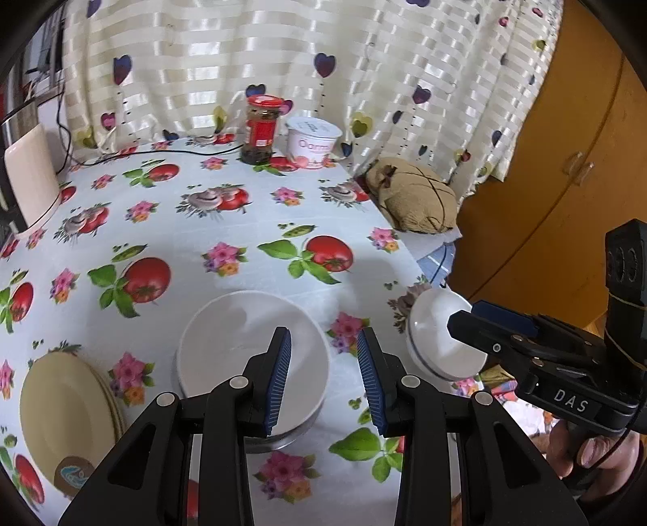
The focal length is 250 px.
<question>what is distance of the spot at pixel (368, 348) to the camera
(A) 0.152 m
(B) 0.102 m
(C) 0.069 m
(D) 0.046 m</question>
<answer>B</answer>
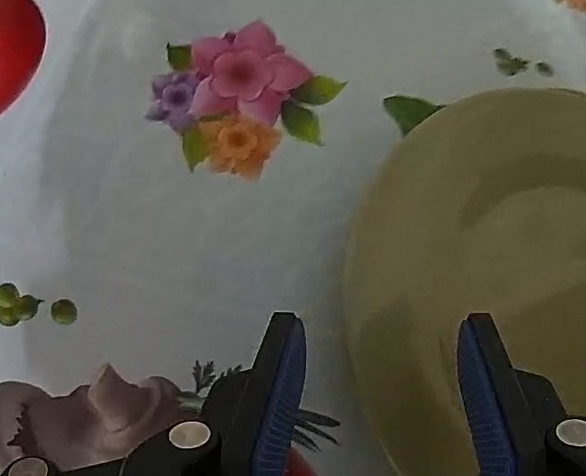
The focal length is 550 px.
<question>what is distance of the spot at pixel (383, 321) to the camera
(A) 0.231 m
(B) 0.077 m
(C) 0.133 m
(D) 0.044 m</question>
<answer>C</answer>
